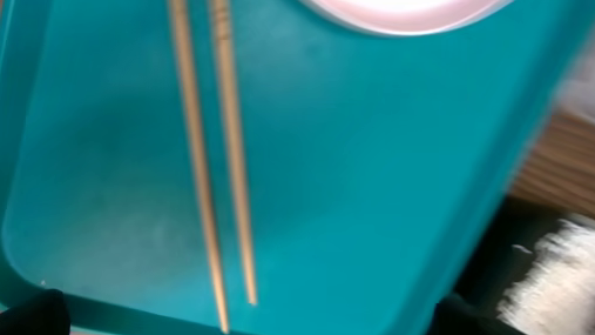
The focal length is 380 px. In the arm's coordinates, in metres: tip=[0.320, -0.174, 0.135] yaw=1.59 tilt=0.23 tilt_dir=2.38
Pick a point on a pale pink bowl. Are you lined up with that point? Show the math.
Pale pink bowl: at (430, 4)
Where the gripper would land: (212, 165)
Offset right in the image ≈ 0.121 m
Offset up in the image ≈ 0.092 m
Image right, in the arm's axes = (cos(yaw), sin(yaw)) = (cos(1.59), sin(1.59)) = (-0.019, 1.000)
Image up, in the arm's axes = (-sin(yaw), cos(yaw)) = (-1.000, -0.019)
Move = offset right × image right + offset up × image up = 0.121 × (-0.019, 1.000) + 0.092 × (-1.000, -0.019) = (-0.094, 0.119) m
Goal = tip + move = (0.320, -0.174) + (-0.094, 0.119) = (0.226, -0.055) m
Length of the move = √((-0.094)² + 0.119²) = 0.152 m
Lined up (within 0.02 m)? 0.152 ≥ 0.02, so no
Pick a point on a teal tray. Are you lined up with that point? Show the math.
Teal tray: at (393, 121)
Where the gripper would land: (212, 165)
Offset right in the image ≈ 0.112 m
Offset up in the image ≈ 0.025 m
Image right, in the arm's axes = (cos(yaw), sin(yaw)) = (cos(1.59), sin(1.59)) = (-0.019, 1.000)
Image up, in the arm's axes = (-sin(yaw), cos(yaw)) = (-1.000, -0.019)
Move = offset right × image right + offset up × image up = 0.112 × (-0.019, 1.000) + 0.025 × (-1.000, -0.019) = (-0.027, 0.112) m
Goal = tip + move = (0.320, -0.174) + (-0.027, 0.112) = (0.293, -0.062) m
Length of the move = √((-0.027)² + 0.112²) = 0.115 m
Lined up (within 0.02 m)? 0.115 ≥ 0.02, so no
